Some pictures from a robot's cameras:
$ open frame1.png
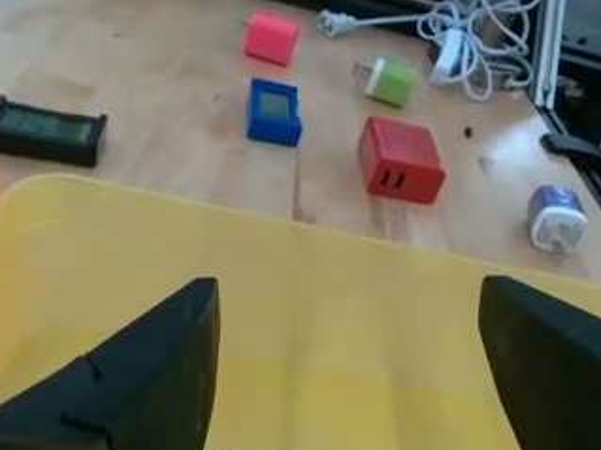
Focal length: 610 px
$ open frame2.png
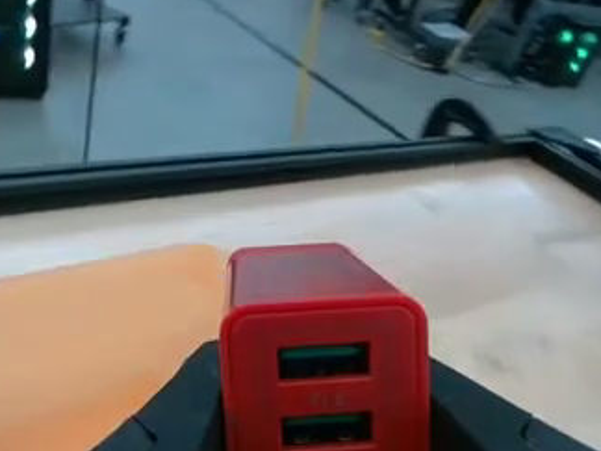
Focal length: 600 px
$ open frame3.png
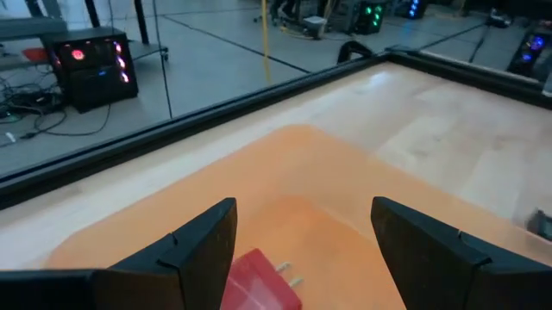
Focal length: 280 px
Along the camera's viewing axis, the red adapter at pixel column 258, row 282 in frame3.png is 16 centimeters out.
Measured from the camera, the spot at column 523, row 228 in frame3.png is 24 centimeters away.
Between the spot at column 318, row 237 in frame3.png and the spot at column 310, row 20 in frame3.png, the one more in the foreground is the spot at column 318, row 237 in frame3.png.
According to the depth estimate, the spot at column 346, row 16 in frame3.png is 452 centimeters from the camera.
